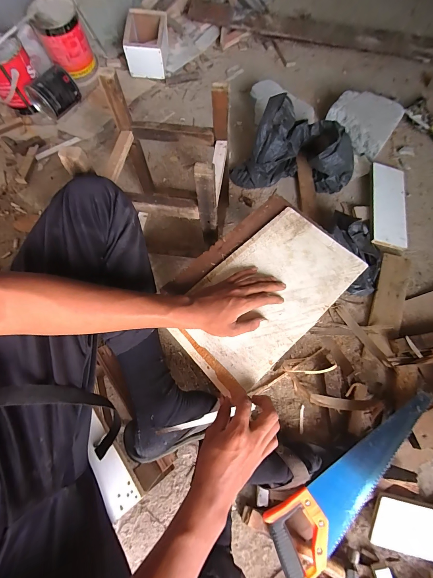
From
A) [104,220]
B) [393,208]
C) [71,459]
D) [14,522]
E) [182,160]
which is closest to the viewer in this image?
[14,522]

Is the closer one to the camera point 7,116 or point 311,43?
point 7,116

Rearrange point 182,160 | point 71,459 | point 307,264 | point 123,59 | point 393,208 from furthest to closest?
point 123,59 → point 182,160 → point 393,208 → point 307,264 → point 71,459

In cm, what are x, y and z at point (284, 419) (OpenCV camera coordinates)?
(15.7, 29.9, 61.1)

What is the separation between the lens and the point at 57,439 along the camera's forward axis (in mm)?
342

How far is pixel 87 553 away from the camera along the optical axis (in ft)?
1.152

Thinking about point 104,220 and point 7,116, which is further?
point 7,116

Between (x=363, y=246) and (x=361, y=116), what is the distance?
1.456ft

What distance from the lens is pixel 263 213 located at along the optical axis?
535 millimetres

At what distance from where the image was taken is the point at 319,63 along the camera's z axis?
40.45 inches

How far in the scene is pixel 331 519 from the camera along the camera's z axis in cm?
50.1

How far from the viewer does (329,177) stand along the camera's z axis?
77.2cm

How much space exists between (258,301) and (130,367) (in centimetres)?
25.8

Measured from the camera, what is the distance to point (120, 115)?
0.565m

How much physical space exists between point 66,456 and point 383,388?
0.646 meters

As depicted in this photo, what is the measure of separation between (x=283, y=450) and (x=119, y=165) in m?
0.680

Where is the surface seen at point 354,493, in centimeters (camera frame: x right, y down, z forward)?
(26.5, 39.3, 51.2)

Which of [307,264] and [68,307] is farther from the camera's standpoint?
[307,264]

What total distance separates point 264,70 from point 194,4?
0.420 meters

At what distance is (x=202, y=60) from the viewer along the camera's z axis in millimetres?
1009

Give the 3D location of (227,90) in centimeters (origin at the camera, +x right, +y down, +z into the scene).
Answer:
(1.9, -36.0, 48.2)

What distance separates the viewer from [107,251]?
0.443 metres

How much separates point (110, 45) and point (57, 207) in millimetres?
1033
